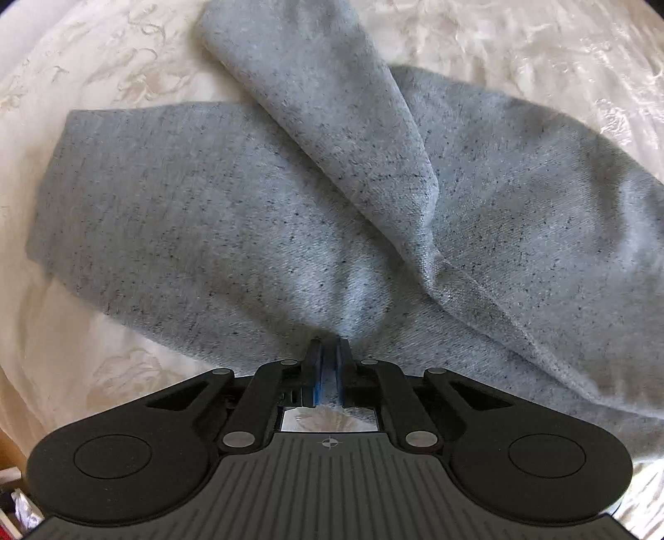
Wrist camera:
Prompt: I need to know: is the spot at [452, 392] over 10 cm from the camera? Yes or no?
Response: No

Prompt: Is the spot at [111, 62] farther from the camera than the spot at [458, 114]? Yes or no?
Response: Yes

Prompt: The spot at [416, 156] closer than the spot at [340, 15]? Yes or no?
Response: Yes

Prompt: Tell me how far into the scene the spot at [447, 165] sits, measured from the camera. Report lengths in centimeters. No need to be exact. Just the number.
Response: 16

Prompt: Tell me how far it is between the spot at [111, 62] and the spot at [416, 156]. Report lengths in centimeters. No need to be exact. Just the number.
Response: 31

Prompt: Camera distance of the spot at [378, 248] in centimeters? No need to be exact. Just the number.
Response: 15

Prompt: Between the spot at [458, 114] and the spot at [340, 15], what's the distance in centimeters? No need to be exact. Just the number.
Response: 13

Prompt: Q: distance between the spot at [447, 165] and the spot at [452, 392] in centimeters? No need to be exact. Just the number.
Response: 13

